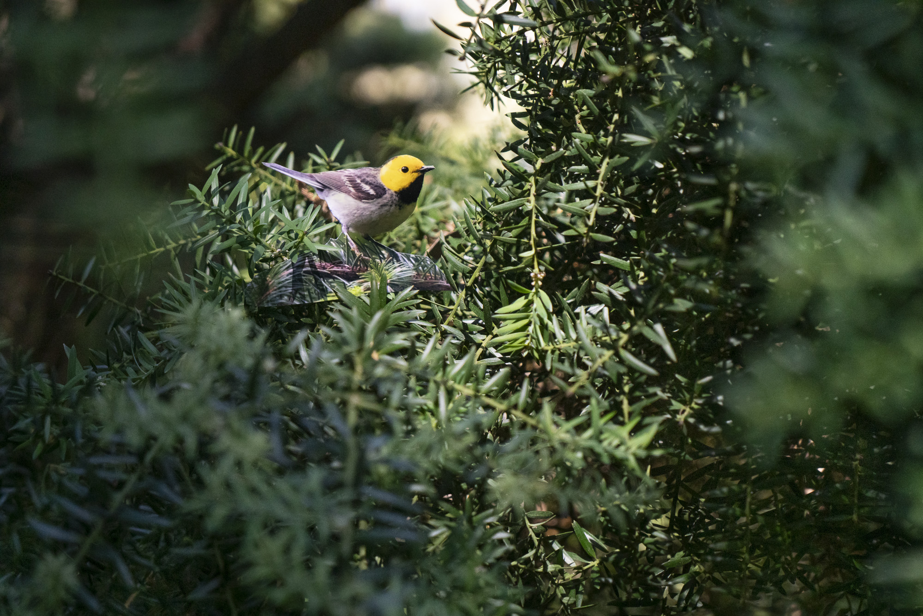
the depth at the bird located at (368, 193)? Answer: 59cm or so.
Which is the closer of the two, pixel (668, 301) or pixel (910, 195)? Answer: Pixel (910, 195) sits closer.
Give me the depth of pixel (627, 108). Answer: Roughly 35cm from the viewpoint.
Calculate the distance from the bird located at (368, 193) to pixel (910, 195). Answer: About 41cm, straight-line.
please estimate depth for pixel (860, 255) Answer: Around 26cm.
